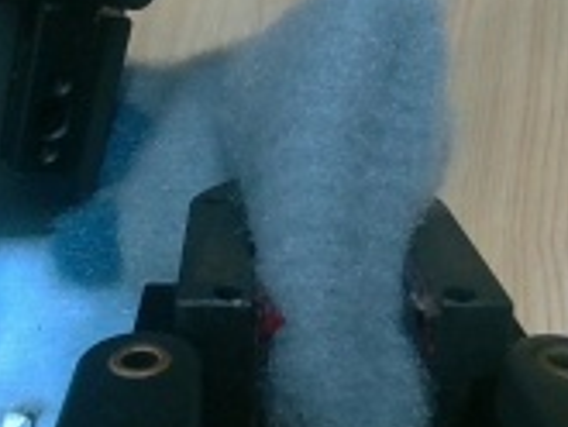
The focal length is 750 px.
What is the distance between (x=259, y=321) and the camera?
0.08 metres

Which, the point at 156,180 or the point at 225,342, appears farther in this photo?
the point at 156,180

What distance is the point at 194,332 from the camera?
0.07 metres

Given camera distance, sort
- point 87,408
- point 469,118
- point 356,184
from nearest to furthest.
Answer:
1. point 87,408
2. point 356,184
3. point 469,118

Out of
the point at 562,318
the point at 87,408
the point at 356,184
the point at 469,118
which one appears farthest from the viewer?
the point at 469,118

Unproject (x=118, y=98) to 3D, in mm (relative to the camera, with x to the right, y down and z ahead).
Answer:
(-23, -16, 101)

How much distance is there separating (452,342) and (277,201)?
24mm

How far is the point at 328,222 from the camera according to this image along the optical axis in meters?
0.08

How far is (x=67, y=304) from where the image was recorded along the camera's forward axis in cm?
9.6

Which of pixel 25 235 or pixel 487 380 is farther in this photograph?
pixel 25 235

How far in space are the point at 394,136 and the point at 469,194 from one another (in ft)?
0.53

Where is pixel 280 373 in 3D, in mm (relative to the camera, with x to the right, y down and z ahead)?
(0, 16, 76)

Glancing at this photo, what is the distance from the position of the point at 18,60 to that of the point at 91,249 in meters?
0.03

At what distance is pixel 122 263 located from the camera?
0.307 ft

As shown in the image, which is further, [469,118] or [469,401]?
[469,118]

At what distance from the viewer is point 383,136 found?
0.09m

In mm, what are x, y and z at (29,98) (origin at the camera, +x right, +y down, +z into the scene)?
(-34, -15, 97)

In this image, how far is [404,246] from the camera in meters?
0.08

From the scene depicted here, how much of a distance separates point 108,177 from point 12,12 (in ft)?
0.08

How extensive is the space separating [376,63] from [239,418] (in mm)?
42

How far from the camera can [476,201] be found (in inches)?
9.36

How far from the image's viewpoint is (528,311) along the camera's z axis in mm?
222
